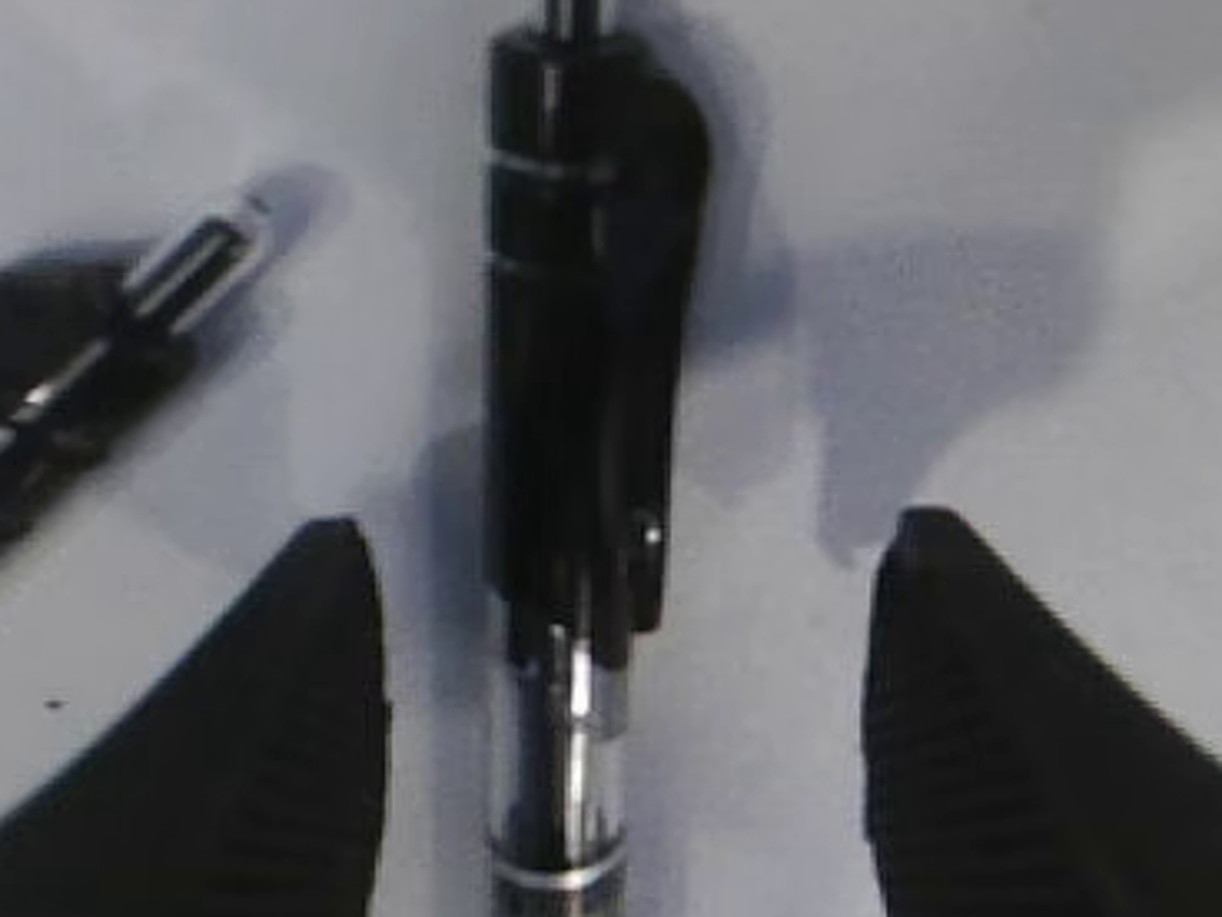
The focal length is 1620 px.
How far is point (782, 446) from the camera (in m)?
0.133
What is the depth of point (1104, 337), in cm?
13.3
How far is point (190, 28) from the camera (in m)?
0.117
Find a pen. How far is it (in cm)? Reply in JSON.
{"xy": [596, 131], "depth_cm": 11.6}
